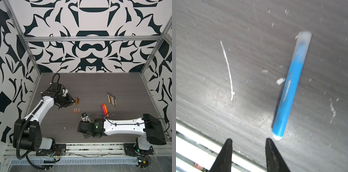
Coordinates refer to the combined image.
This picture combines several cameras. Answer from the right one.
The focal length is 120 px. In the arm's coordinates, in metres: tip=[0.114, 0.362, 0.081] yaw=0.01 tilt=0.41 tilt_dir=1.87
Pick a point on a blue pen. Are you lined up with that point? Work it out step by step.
Blue pen: pixel (291, 85)
Where the gripper would land: (258, 112)
Offset right in the image ≈ 0.040 m
Offset up in the image ≈ 0.040 m
Image right, in the arm's axes = (cos(yaw), sin(yaw)) = (cos(0.01), sin(0.01)) = (1.000, 0.010)
Image up, in the arm's axes = (-sin(yaw), cos(yaw)) = (-0.010, 1.000)
Move = offset right × image right + offset up × image up = 0.040 × (1.000, 0.010) + 0.040 × (-0.010, 1.000) = (0.040, 0.040) m
New position = tip + move = (0.114, 0.362) + (0.040, 0.040) = (0.154, 0.402) m
Distance to move = √(0.040² + 0.040²) = 0.057 m
Lined up (within 0.02 m)? 0.057 ≥ 0.02, so no
